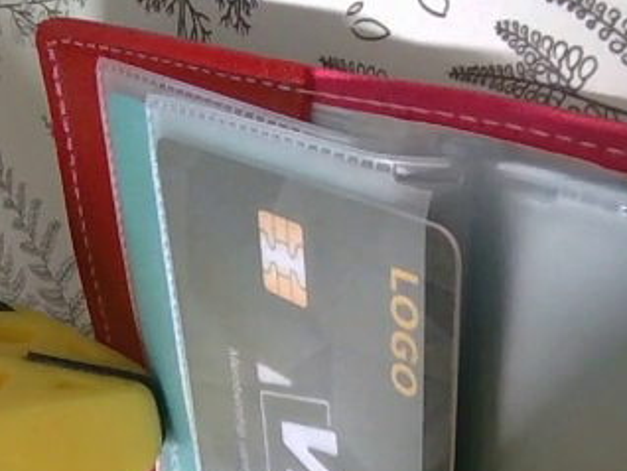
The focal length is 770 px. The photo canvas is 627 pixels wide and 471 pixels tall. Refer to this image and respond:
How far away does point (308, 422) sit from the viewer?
0.334 feet

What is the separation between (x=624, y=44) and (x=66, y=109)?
0.091 metres

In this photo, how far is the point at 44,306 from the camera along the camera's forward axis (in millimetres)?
183

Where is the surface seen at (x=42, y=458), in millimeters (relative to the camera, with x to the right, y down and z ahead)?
(-41, 34, 123)

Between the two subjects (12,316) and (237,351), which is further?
(12,316)

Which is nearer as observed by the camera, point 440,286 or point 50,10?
point 440,286

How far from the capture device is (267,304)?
0.101 meters

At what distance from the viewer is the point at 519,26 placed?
0.081 m

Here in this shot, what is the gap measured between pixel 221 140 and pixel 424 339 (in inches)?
1.46

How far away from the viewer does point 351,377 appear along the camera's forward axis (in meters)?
0.092

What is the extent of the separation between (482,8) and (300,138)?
2.5cm

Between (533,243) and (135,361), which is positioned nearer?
(533,243)

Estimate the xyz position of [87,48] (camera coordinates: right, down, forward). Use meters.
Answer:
(-0.033, -0.028, 0.123)

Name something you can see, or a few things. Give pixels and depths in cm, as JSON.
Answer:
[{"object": "grey credit card", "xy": [308, 379], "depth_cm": 9.9}]

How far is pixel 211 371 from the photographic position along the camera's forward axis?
4.67 inches

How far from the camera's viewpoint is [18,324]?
5.93 inches

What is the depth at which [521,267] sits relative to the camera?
7.7 cm
